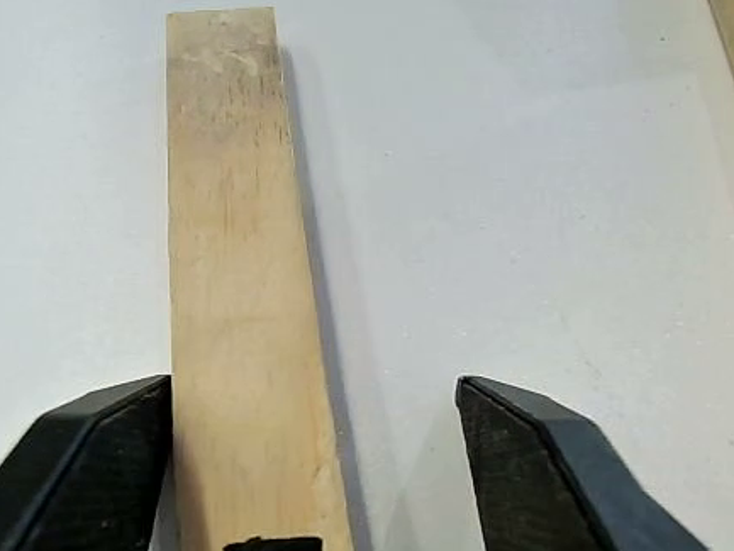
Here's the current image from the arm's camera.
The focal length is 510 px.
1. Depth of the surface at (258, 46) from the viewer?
Around 11.7 centimetres.
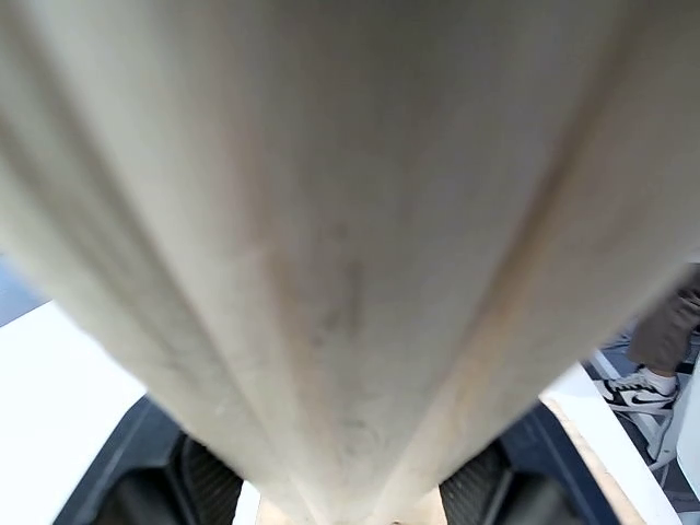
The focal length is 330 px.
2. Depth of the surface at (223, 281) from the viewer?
Around 8.2 centimetres.
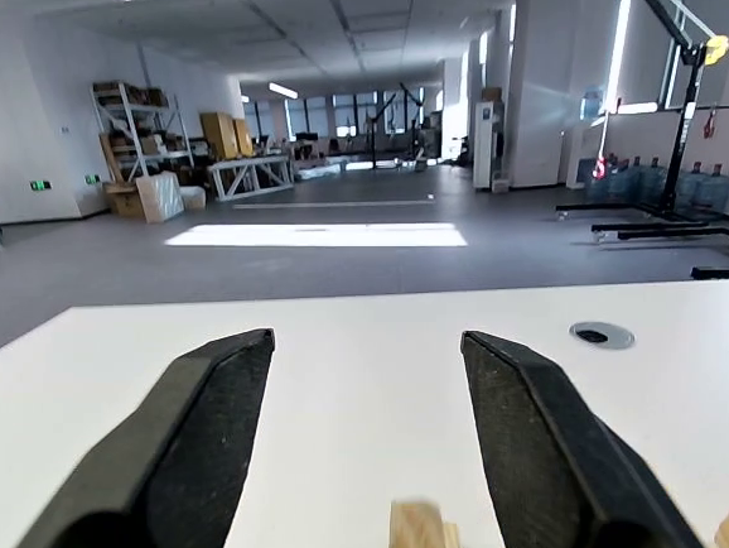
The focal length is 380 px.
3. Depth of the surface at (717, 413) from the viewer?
Around 26.1 centimetres.
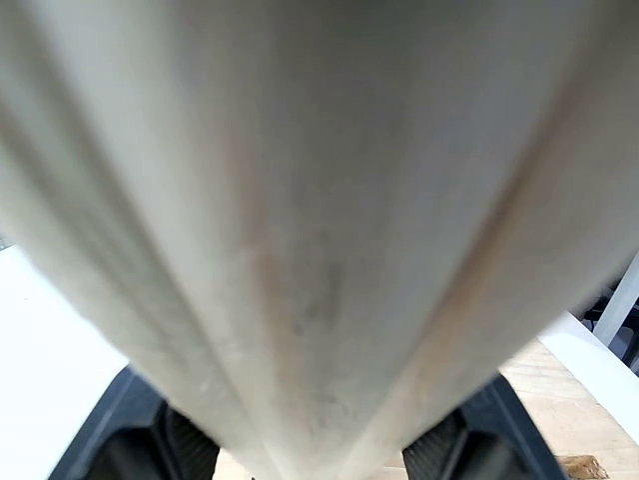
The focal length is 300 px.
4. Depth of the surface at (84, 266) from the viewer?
Around 6.2 centimetres.
